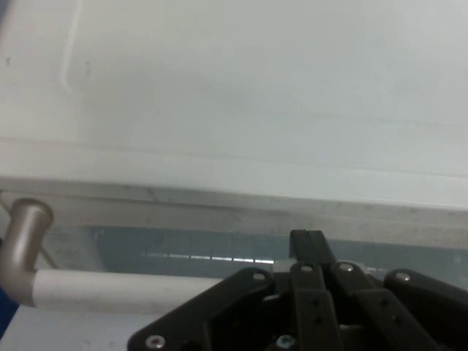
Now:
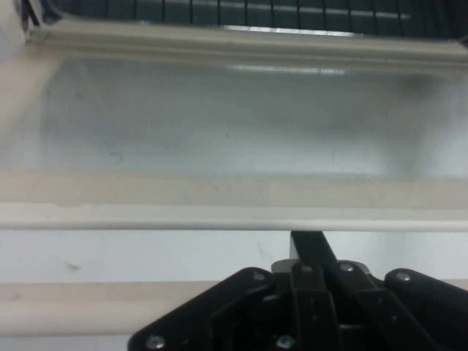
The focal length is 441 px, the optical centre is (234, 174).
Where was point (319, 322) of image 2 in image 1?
on the gripper
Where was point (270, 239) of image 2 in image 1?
out of view
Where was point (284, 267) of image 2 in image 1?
on the gripper
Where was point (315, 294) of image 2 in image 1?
on the gripper
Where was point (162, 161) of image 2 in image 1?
out of view
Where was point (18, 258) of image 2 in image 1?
out of view
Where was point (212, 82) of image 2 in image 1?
hidden
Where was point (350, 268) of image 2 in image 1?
on the gripper
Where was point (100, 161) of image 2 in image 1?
out of view
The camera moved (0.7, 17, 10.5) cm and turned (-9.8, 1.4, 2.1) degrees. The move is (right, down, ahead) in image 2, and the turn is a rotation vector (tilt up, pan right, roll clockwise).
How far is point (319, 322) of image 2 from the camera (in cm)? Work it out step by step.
Same point in image 1: it moves with the camera, so can't triangulate
Depth by eye ≈ 10.3 cm
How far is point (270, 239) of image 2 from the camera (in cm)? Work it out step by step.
Same point in image 1: out of view, so can't triangulate
Depth by eye ≈ 38.0 cm
